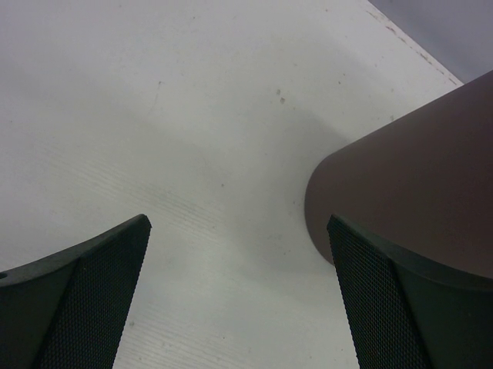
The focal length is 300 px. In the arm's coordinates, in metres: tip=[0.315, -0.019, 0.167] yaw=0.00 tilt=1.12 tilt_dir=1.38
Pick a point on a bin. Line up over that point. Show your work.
Bin: pixel (416, 170)
Going straight down, the gripper lands at: (180, 248)
Gap right in the picture ≈ 0.129 m
Gap up in the picture ≈ 0.049 m
Picture right, in the arm's axes = (cos(yaw), sin(yaw)) = (cos(0.00), sin(0.00)) = (1.000, 0.000)
Picture up, in the arm's axes = (-sin(yaw), cos(yaw)) = (0.000, 1.000)
Move = gap right × picture right + gap up × picture up = 0.129 × (1.000, 0.000) + 0.049 × (0.000, 1.000) = (0.129, 0.049) m
Target = tip + move = (0.315, -0.019) + (0.129, 0.049) = (0.444, 0.030) m
Length of the move = √(0.129² + 0.049²) = 0.138 m
Lined up before moving (within 0.02 m)? 0.138 ≥ 0.02, so no
